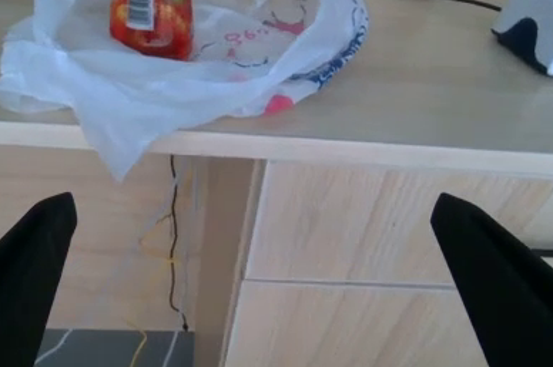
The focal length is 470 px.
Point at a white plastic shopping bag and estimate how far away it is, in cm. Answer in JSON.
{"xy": [282, 17], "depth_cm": 46.1}
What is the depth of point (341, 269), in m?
0.430
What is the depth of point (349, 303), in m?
0.464
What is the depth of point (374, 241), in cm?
40.7
